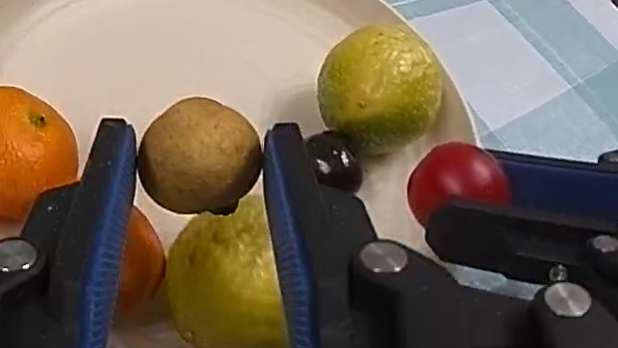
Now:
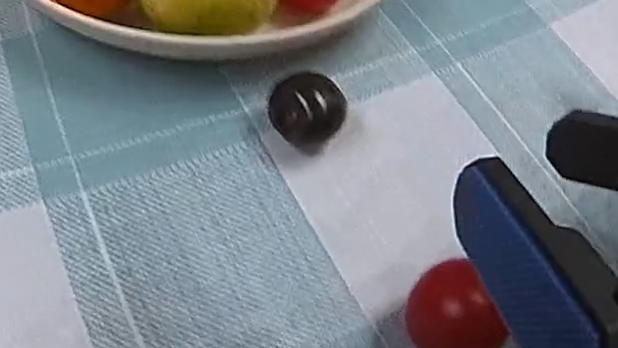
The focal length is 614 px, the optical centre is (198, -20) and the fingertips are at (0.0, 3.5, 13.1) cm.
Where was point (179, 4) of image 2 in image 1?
[231, 340]
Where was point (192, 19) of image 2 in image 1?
out of view
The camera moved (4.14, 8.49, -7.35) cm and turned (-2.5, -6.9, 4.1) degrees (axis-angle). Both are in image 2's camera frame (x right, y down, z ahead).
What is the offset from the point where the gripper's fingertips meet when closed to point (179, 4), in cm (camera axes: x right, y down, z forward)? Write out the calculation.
In image 1: (231, 340)
Lens distortion: too large to triangulate
Depth ≈ 22.8 cm
Right of the camera = (x − centre x) × depth / focal length = (179 − 198) × 22.8 / 614 = -0.7 cm
Down from the camera = (y − centre y) × depth / focal length = (4 − (-20)) × 22.8 / 614 = 0.9 cm
From the fingertips = (right, down, depth) − fingertips = (-0.7, 0.9, 22.8) − (0.0, 3.5, 13.1) = (-0.7, -2.6, 9.7) cm
If I closed now, would that point be between the fingertips? no
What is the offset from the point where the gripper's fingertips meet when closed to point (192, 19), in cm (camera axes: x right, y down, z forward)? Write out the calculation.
In image 1: out of view, so can't triangulate
Depth ≈ 23.0 cm
Right of the camera = (x − centre x) × depth / focal length = (192 − 198) × 23.0 / 614 = -0.2 cm
Down from the camera = (y − centre y) × depth / focal length = (19 − (-20)) × 23.0 / 614 = 1.5 cm
From the fingertips = (right, down, depth) − fingertips = (-0.2, 1.5, 23.0) − (0.0, 3.5, 13.1) = (-0.2, -2.0, 9.9) cm
If I closed now, would that point be between the fingertips? no
